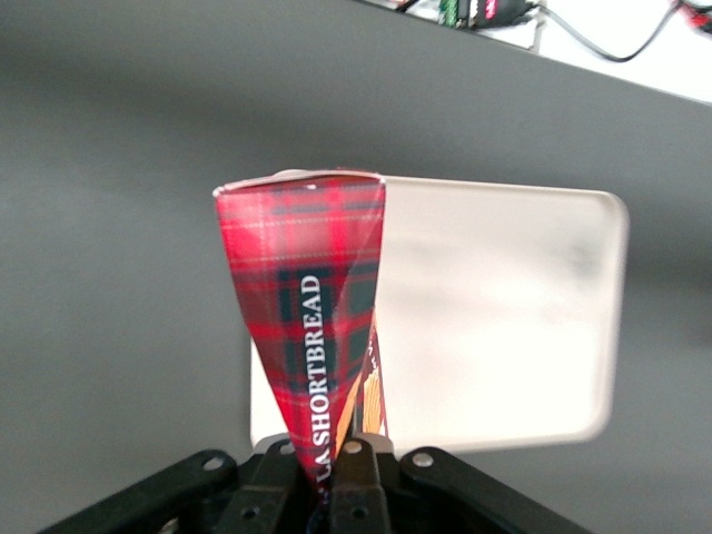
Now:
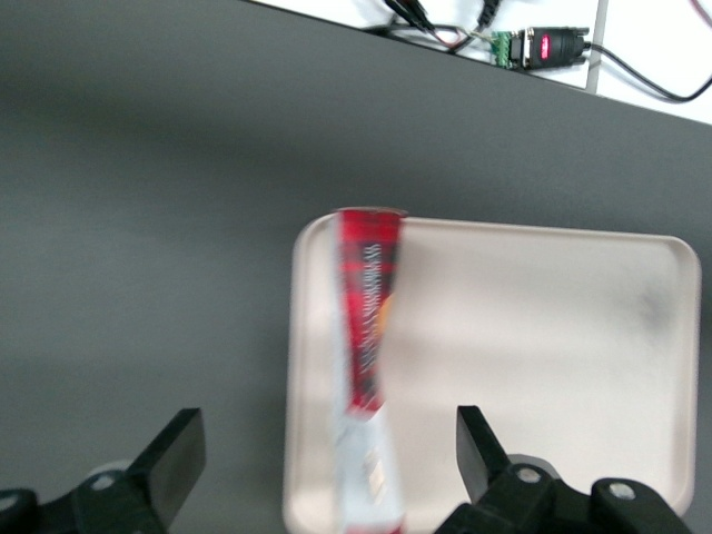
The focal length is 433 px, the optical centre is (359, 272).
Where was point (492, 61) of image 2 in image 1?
[440, 20]
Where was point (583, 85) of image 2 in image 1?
[528, 44]
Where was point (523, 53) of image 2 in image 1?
[469, 13]
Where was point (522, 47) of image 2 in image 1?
[468, 6]
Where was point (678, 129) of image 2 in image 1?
[613, 90]
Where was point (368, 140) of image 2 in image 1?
[321, 99]
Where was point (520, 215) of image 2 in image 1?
[464, 171]
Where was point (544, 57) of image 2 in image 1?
[490, 16]
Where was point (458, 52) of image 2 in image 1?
[408, 11]
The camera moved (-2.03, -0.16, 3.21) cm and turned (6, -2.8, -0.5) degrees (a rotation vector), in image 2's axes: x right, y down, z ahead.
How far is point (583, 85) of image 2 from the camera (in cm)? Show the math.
In image 1: (528, 44)
Lens distortion: small
With the camera's turn undone = (528, 44) rotated by (-6, 2.8, 0.5) degrees = (546, 97)
Parallax in x = 546 − 583 = -37 px
Pixels from centre = 546 − 359 = 187 px
Depth = (focal length × move right − pixels from centre × move ahead) ÷ parallax = (433 × (-2.03) − 187 × 3.21) ÷ (-37) = (-878.99 − 600.27) ÷ (-37) = -1479.26 ÷ (-37) = 40.0 cm
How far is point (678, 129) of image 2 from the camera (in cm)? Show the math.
In image 1: (613, 90)
Lens distortion: small
With the camera's turn undone = (613, 90) rotated by (-6, 2.8, 0.5) degrees = (633, 139)
Parallax in x = 633 − 678 = -45 px
Pixels from centre = 633 − 359 = 274 px
Depth = (focal length × move right − pixels from centre × move ahead) ÷ parallax = (433 × (-2.03) − 274 × 3.21) ÷ (-45) = (-878.99 − 879.54) ÷ (-45) = -1758.53 ÷ (-45) = 39.1 cm
